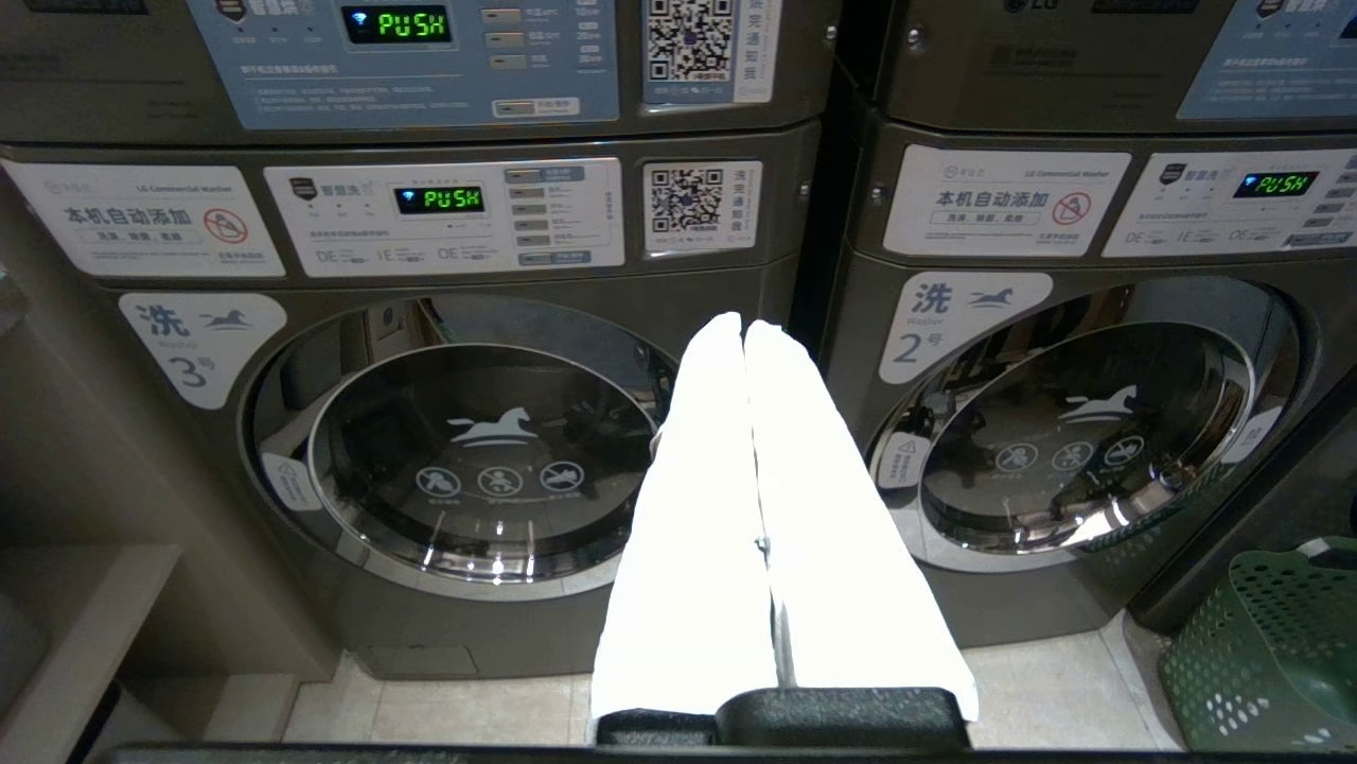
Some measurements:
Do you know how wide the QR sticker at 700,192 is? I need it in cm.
9.6
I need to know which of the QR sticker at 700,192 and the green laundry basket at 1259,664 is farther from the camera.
green laundry basket
